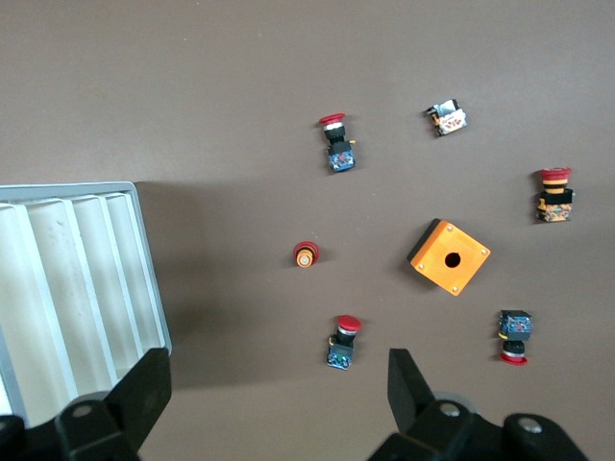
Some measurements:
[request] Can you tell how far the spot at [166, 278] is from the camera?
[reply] 591 mm or so.
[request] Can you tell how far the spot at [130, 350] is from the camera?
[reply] 506 mm or so.
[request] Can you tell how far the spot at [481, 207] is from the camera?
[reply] 548 mm or so.
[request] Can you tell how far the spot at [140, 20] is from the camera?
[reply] 528 mm or so.
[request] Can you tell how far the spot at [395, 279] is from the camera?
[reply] 573 mm or so.
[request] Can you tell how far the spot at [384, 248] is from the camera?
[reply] 566 mm or so.
